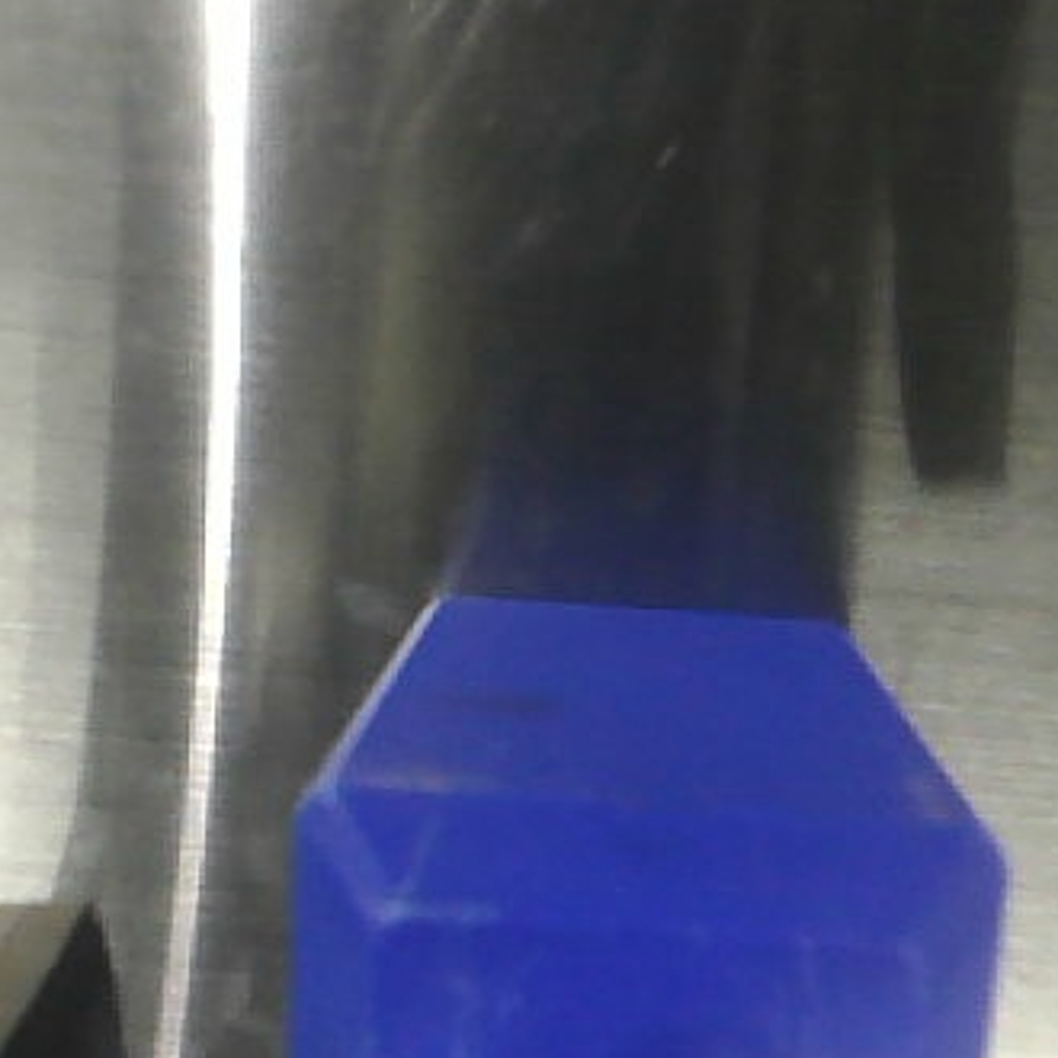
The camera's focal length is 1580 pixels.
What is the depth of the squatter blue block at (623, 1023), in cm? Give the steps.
Real size ~ 4.1 cm
Edge pixels: (294, 1005), (982, 1044)
Apparent size = sqrt((982 - 294)**2 + (1044 - 1005)**2) = 689 px
Distance = focal length * real size / apparent size = 1580 * 4.1 / 689 = 9.4 cm
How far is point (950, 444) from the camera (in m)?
0.14
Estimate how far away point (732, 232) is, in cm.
14.1
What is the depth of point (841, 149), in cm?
13.9
